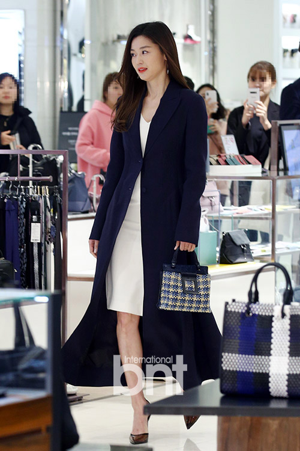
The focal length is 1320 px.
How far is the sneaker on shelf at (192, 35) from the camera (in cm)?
1695.0
